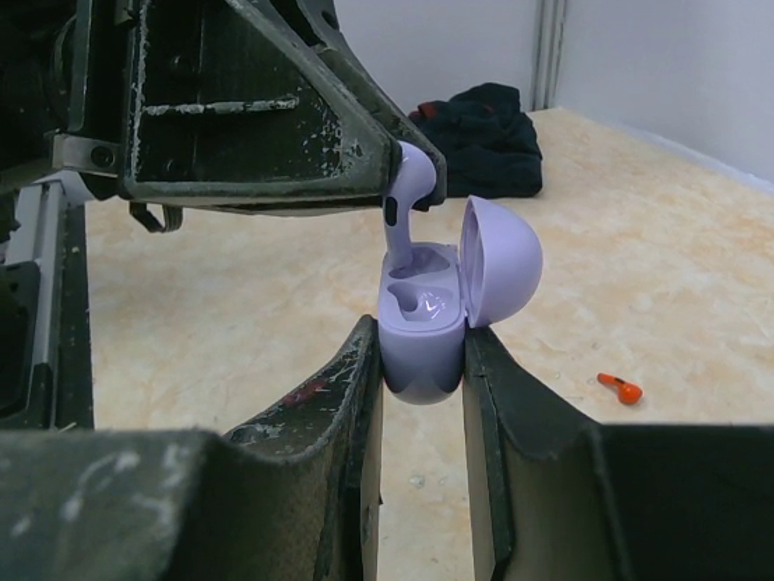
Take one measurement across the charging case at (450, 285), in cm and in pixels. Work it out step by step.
Actual size ~ 4.7 cm
Edge pixels: (384, 365), (512, 211)
Size in the image = sqrt((512 - 384)**2 + (365 - 211)**2) = 200 px
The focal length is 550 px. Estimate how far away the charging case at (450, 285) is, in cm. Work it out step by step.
Distance = focal length * actual size / size in the image = 550 * 4.7 / 200 = 12.9 cm
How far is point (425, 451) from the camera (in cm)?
33.8
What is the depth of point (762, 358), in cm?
40.9
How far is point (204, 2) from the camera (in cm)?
15.5
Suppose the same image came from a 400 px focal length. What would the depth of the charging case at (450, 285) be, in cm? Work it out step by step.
Distance = focal length * actual size / size in the image = 400 * 4.7 / 200 = 9.4 cm
